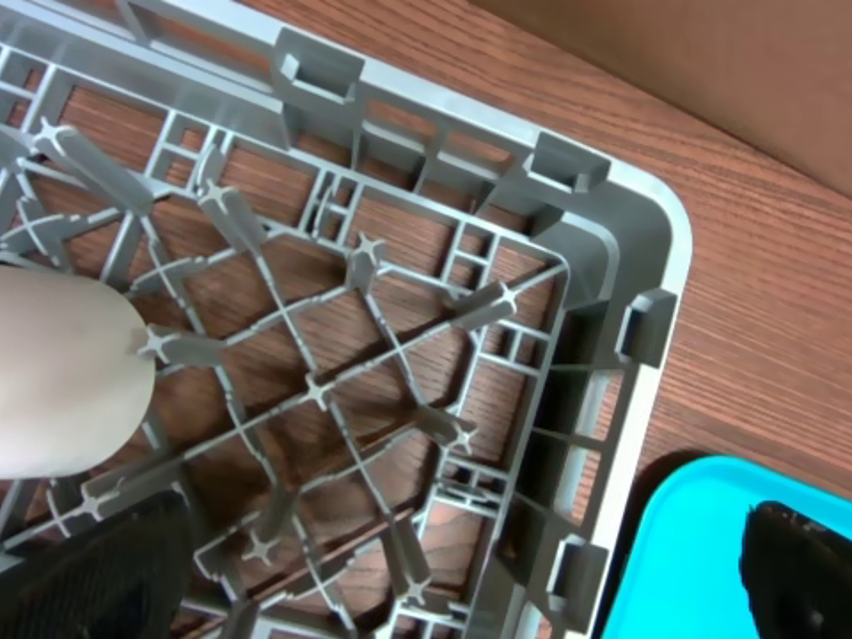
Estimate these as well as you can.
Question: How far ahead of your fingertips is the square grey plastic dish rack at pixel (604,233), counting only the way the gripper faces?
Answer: 6.9 inches.

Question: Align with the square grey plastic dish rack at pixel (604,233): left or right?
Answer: Right.

